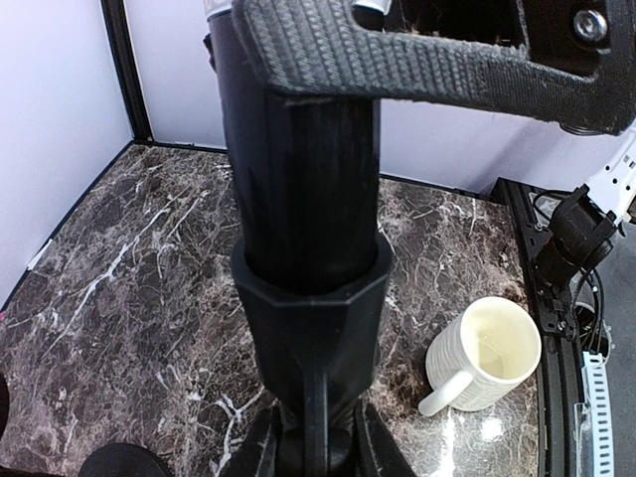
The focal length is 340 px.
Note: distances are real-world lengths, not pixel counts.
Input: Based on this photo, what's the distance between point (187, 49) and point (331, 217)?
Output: 59 cm.
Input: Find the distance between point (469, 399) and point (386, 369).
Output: 10 cm.
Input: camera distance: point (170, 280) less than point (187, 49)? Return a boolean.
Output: True
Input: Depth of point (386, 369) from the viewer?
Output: 34 cm.
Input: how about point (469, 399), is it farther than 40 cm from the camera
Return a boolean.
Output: False
